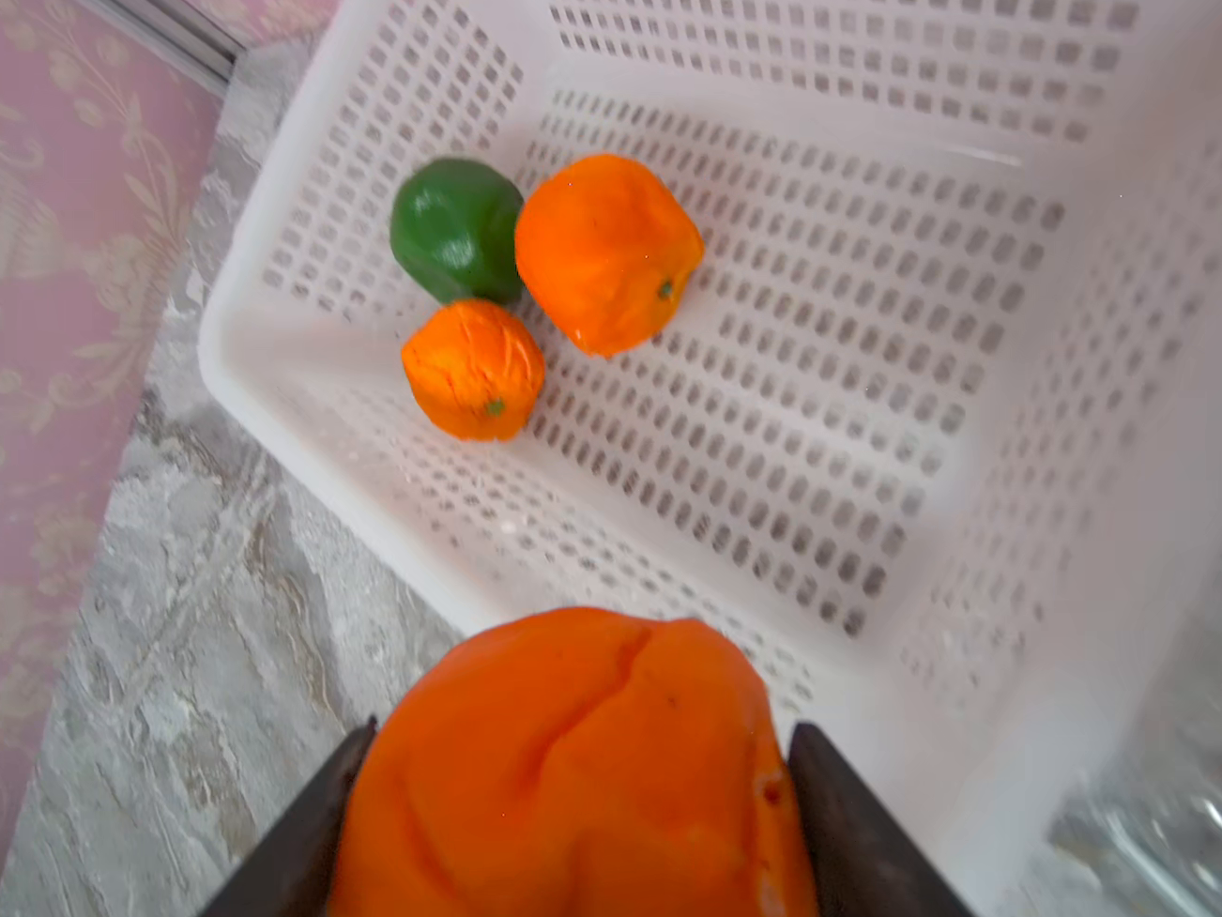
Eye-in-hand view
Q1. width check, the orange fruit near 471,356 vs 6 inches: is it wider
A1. no

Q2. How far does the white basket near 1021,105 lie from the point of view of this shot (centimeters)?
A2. approximately 23 centimeters

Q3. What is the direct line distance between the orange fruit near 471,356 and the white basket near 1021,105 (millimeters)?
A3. approximately 229 millimeters

